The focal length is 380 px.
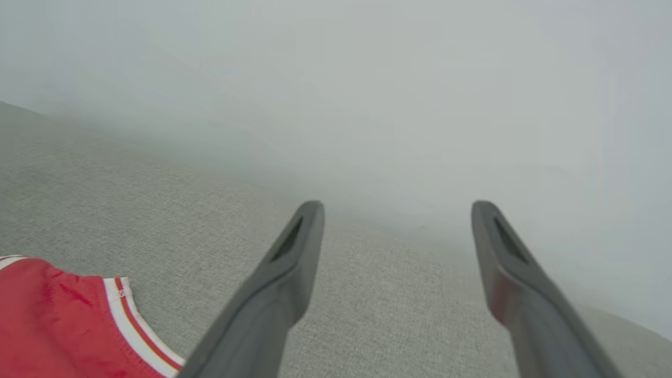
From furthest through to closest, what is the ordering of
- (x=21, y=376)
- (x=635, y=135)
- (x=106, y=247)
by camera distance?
1. (x=635, y=135)
2. (x=106, y=247)
3. (x=21, y=376)

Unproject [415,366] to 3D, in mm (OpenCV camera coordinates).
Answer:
(58, 130, 263)

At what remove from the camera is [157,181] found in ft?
1.440

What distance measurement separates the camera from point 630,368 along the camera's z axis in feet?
0.922

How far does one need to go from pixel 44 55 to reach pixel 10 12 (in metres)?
0.092

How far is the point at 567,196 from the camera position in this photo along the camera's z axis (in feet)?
1.450

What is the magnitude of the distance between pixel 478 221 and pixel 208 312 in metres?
0.248

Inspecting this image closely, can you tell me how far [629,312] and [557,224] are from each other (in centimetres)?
18.3

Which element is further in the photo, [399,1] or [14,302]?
[399,1]

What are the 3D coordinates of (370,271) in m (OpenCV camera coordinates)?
(0.033, 0.077, 0.346)

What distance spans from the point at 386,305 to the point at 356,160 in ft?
0.908

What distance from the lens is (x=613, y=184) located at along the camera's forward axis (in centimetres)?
41.1

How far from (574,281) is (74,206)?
608 millimetres

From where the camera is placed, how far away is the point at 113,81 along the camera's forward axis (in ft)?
2.221

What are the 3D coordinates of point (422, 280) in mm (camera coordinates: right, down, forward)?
(83, 88, 346)

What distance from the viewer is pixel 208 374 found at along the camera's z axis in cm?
6.4

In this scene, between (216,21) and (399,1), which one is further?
(216,21)

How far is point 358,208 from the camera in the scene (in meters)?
0.585

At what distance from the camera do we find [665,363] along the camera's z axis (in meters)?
0.295

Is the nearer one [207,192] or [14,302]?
[14,302]

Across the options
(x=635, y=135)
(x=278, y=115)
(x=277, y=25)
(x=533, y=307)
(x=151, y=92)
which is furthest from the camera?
(x=151, y=92)

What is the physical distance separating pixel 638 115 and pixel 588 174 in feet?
0.288

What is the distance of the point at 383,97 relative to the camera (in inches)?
19.23
